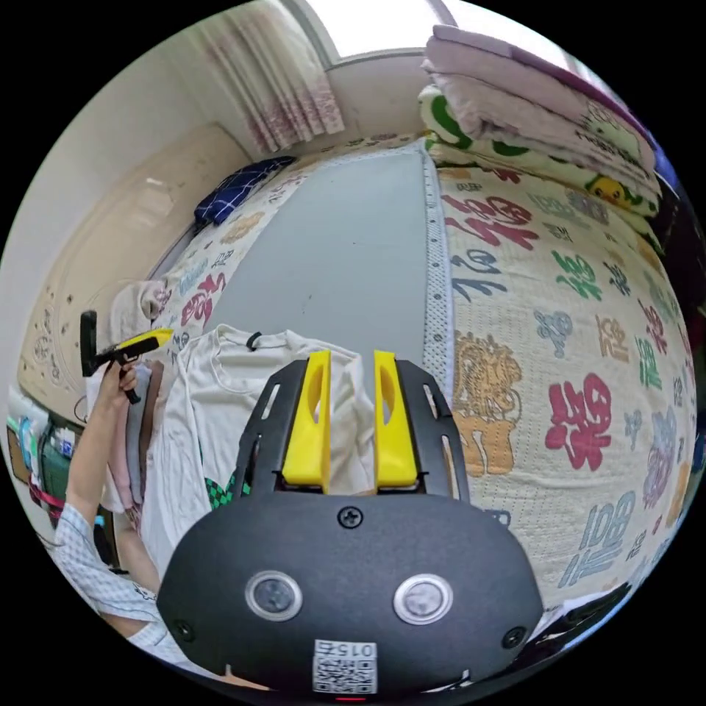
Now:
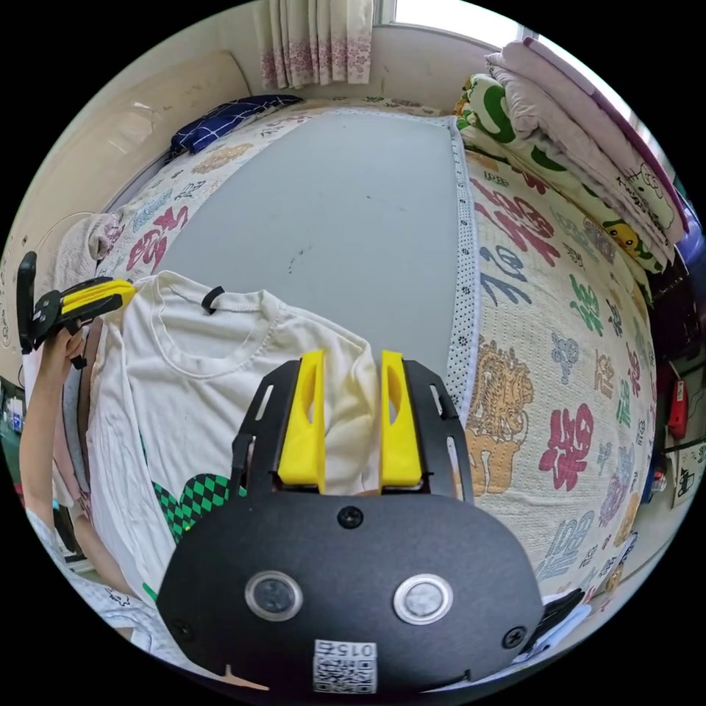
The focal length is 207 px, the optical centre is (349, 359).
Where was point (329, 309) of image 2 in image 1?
[330, 334]
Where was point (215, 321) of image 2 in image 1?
[256, 354]
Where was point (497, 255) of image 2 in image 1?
[468, 258]
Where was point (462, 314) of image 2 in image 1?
[435, 316]
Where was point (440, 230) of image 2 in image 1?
[413, 253]
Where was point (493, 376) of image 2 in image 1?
[473, 362]
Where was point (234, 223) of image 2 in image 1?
[261, 283]
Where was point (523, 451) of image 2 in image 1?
[520, 429]
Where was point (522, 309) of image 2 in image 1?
[497, 299]
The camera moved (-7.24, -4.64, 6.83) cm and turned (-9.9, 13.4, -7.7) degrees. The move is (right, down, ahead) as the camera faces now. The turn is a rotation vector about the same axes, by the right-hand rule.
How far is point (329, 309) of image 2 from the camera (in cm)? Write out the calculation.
Same point in image 1: (330, 334)
Lens distortion: small
With the camera's turn undone = (330, 334) rotated by (9.9, -13.4, 7.7) degrees = (284, 288)
Parallax in x = 284 - 329 = -45 px
Pixels from centre = 284 - 349 = -65 px
Depth = (focal length × move right - pixels from centre × move ahead) / parallax = (207 × (-7.24) - (-65) × 6.83) / (-45) = (-1498.68 - (-443.95)) / (-45) = -1054.73 / (-45) = 23.4 cm
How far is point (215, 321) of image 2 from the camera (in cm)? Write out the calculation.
Same point in image 1: (256, 354)
Lens distortion: too large to triangulate
Depth by eye ≈ 23.3 cm
